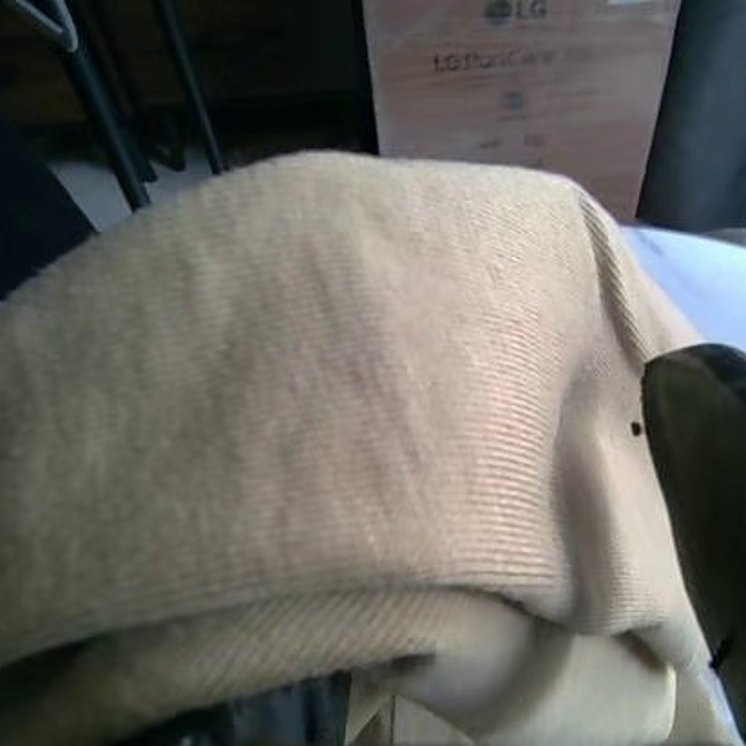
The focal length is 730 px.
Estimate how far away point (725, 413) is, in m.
0.077
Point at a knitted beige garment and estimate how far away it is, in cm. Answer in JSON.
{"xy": [301, 426], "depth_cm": 6.0}
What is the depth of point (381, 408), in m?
0.065
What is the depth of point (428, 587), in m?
0.062
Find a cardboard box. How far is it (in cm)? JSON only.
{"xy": [522, 82], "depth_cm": 90.5}
